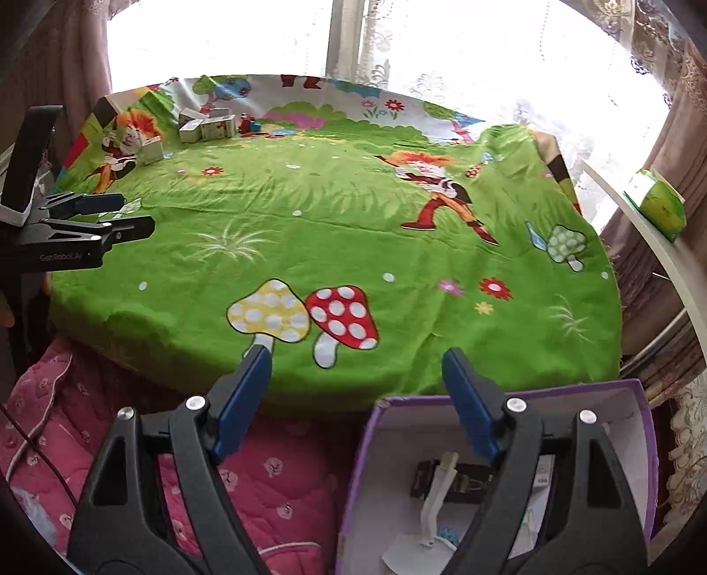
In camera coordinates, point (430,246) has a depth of 10.7 inches.
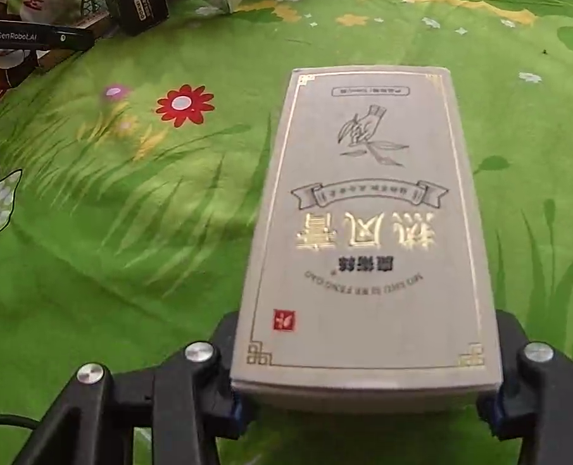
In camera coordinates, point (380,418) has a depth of 4.2 inches.
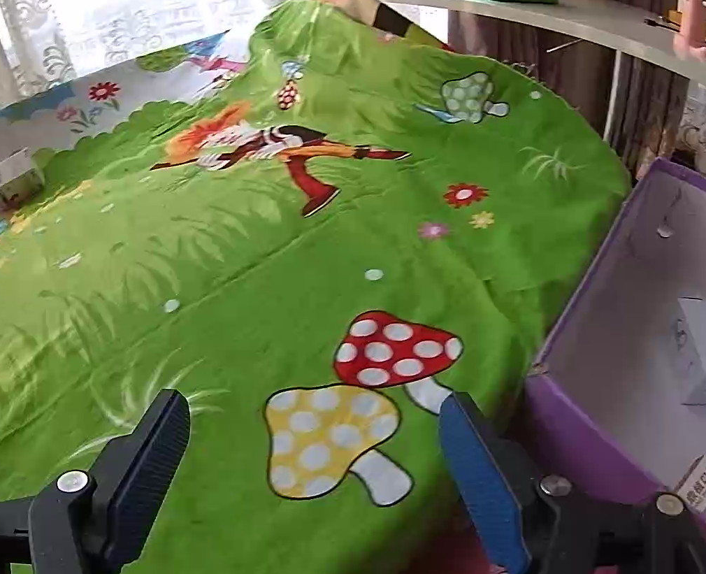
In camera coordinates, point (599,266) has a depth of 9.6 inches.
